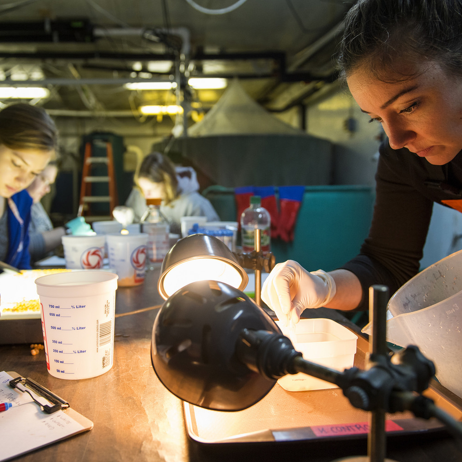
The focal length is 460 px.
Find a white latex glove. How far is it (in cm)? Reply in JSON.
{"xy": [296, 291], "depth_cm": 74.7}
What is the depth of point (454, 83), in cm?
70.2
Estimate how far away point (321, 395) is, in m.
0.549
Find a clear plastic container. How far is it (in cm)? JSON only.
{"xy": [319, 351], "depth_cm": 56.7}
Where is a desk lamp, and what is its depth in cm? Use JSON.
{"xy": [210, 264], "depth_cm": 66.1}
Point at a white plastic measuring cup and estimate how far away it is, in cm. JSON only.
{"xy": [78, 321], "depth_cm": 59.0}
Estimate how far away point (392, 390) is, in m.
0.341
